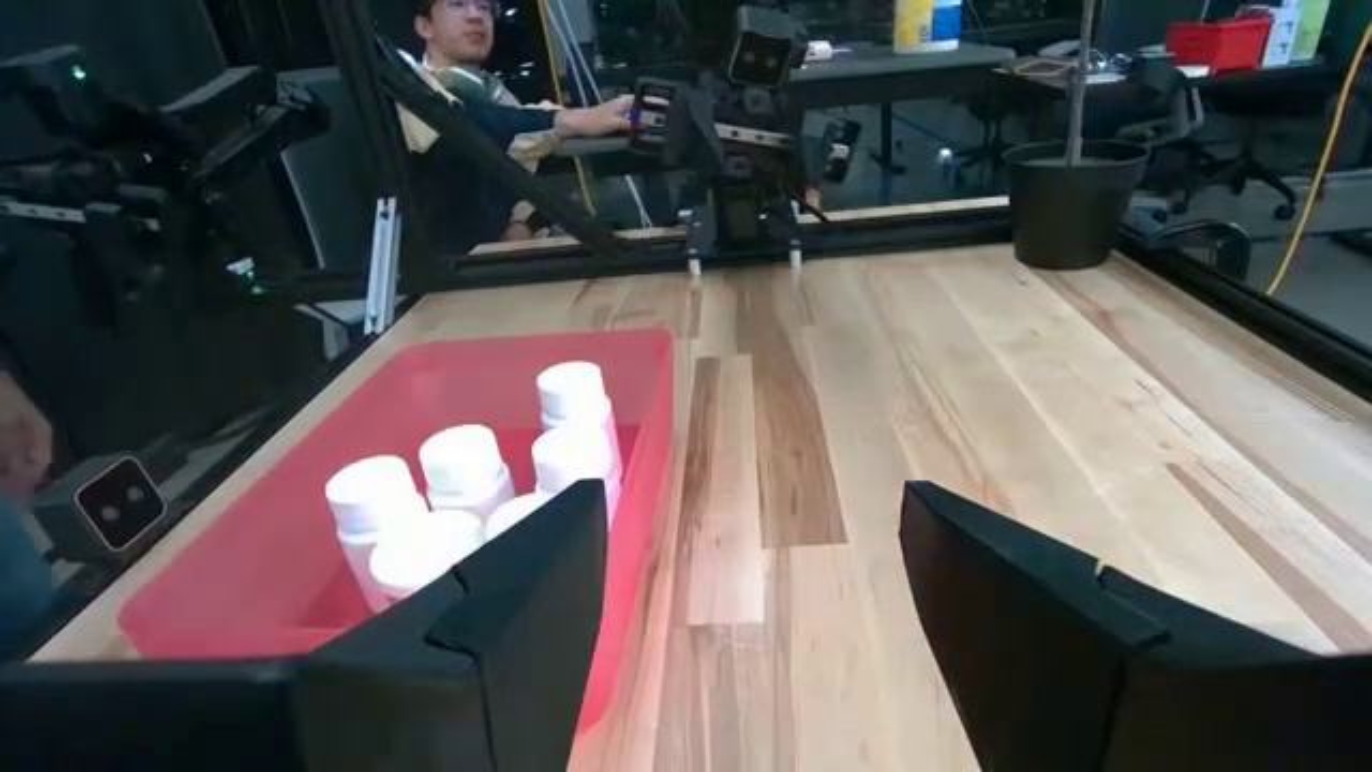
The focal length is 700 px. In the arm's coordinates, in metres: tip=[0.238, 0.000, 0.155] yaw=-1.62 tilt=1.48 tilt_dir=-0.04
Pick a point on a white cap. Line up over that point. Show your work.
White cap: at (569, 382)
Spot straight below the gripper: below the image
Error right in the image ≈ -0.086 m
Error up in the image ≈ 0.232 m
Image right, in the arm's axes = (cos(yaw), sin(yaw)) = (cos(-1.62), sin(-1.62)) = (-0.049, -0.999)
Image up, in the arm's axes = (-sin(yaw), cos(yaw)) = (0.999, -0.049)
Move = error right × image right + error up × image up = -0.086 × (-0.049, -0.999) + 0.232 × (0.999, -0.049) = (0.236, 0.075) m
Target = tip + move = (0.238, 0.000) + (0.236, 0.075) = (0.474, 0.075) m
Distance to move = √(0.236² + 0.075²) = 0.248 m
Already lined up (within 0.02 m)? 0.248 ≥ 0.02, so no
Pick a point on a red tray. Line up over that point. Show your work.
Red tray: at (254, 597)
Spot straight below the gripper: below the image
Error right in the image ≈ -0.232 m
Error up in the image ≈ 0.153 m
Image right, in the arm's axes = (cos(yaw), sin(yaw)) = (cos(-1.62), sin(-1.62)) = (-0.049, -0.999)
Image up, in the arm's axes = (-sin(yaw), cos(yaw)) = (0.999, -0.049)
Move = error right × image right + error up × image up = -0.232 × (-0.049, -0.999) + 0.153 × (0.999, -0.049) = (0.164, 0.224) m
Target = tip + move = (0.238, 0.000) + (0.164, 0.224) = (0.402, 0.224) m
Distance to move = √(0.164² + 0.224²) = 0.278 m
Already lined up (within 0.02 m)? 0.278 ≥ 0.02, so no
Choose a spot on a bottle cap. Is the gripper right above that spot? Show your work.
Bottle cap: at (573, 457)
Spot straight below the gripper: below the image
Error right in the image ≈ -0.078 m
Error up in the image ≈ 0.180 m
Image right, in the arm's axes = (cos(yaw), sin(yaw)) = (cos(-1.62), sin(-1.62)) = (-0.049, -0.999)
Image up, in the arm's axes = (-sin(yaw), cos(yaw)) = (0.999, -0.049)
Move = error right × image right + error up × image up = -0.078 × (-0.049, -0.999) + 0.180 × (0.999, -0.049) = (0.184, 0.069) m
Target = tip + move = (0.238, 0.000) + (0.184, 0.069) = (0.422, 0.069) m
Distance to move = √(0.184² + 0.069²) = 0.197 m
Lined up (within 0.02 m)? 0.197 ≥ 0.02, so no
